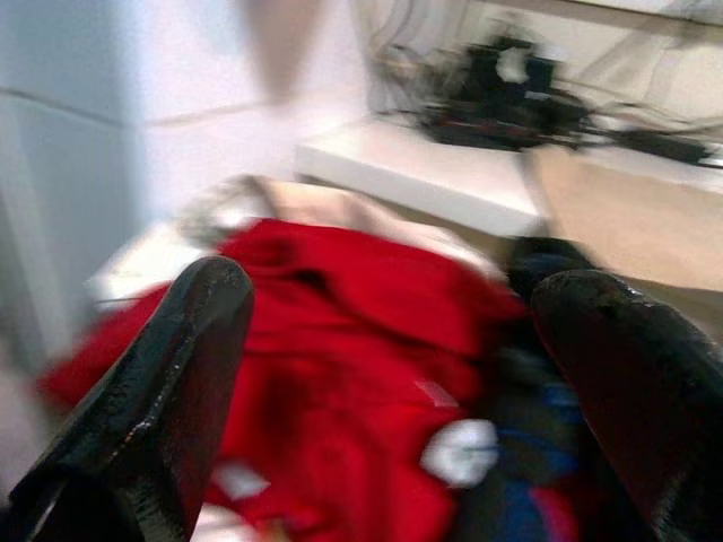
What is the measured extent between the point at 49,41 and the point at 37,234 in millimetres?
175

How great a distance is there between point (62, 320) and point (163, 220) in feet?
0.610

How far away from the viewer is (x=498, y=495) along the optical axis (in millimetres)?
211

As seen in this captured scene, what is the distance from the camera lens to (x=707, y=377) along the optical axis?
60 millimetres

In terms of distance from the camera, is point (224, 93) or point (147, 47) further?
point (224, 93)

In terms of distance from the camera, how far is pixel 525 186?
1.772ft

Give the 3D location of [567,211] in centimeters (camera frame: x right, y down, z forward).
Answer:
(22.1, -5.6, 47.8)

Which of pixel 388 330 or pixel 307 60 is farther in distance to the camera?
pixel 307 60

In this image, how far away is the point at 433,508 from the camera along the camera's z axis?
0.202 meters

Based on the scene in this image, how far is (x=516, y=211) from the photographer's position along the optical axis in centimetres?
47.3

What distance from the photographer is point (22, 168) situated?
1.216ft

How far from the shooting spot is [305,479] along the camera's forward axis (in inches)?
8.28

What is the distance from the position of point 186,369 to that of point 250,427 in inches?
6.47

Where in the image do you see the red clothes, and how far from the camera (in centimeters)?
[338,372], 23.5 centimeters

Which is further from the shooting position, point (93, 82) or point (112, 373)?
point (93, 82)

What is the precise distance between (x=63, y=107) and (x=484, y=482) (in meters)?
0.363

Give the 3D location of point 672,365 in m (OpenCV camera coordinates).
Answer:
(0.044, 0.014, 0.064)

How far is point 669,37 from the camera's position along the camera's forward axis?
807 mm
